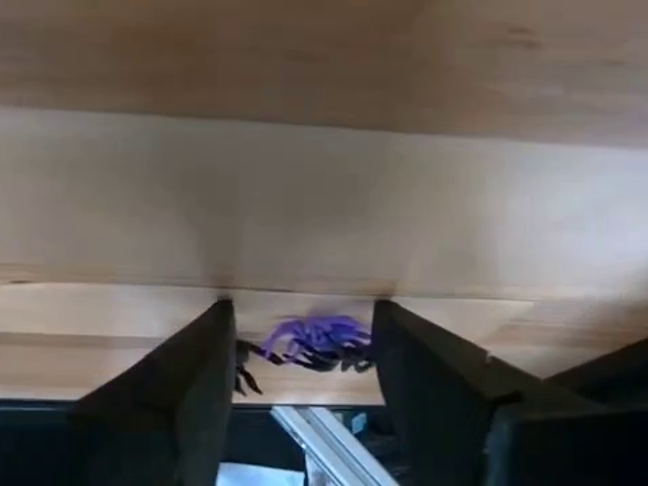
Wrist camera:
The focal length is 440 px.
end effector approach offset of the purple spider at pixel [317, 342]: 0.8 cm
